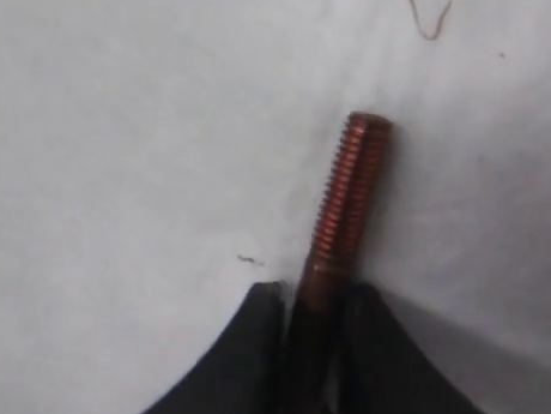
For the point at (x=129, y=408) versus the point at (x=182, y=232), closer to the camera is the point at (x=182, y=232).
In this photo, of the point at (x=304, y=9) and the point at (x=237, y=297), the more distant one is the point at (x=237, y=297).
The distance between the lens and the point at (x=94, y=17) is 0.122m.
The point at (x=377, y=377) appears at a camera distance of 0.088m.
Relative to the camera, the point at (x=467, y=178) sits at a depth of 0.100m.
In the real scene, the point at (x=304, y=9) and the point at (x=237, y=297) are separated by 0.060m, point to point.
